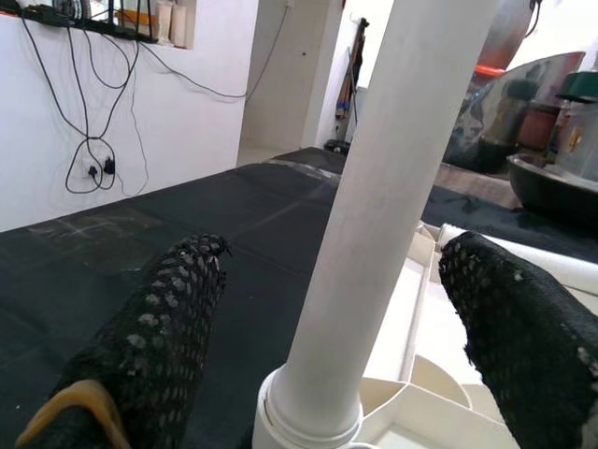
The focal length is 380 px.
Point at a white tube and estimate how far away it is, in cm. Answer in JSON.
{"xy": [434, 37], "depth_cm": 10.7}
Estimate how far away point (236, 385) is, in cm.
21.8
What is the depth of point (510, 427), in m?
0.073
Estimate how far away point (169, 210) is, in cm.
41.6
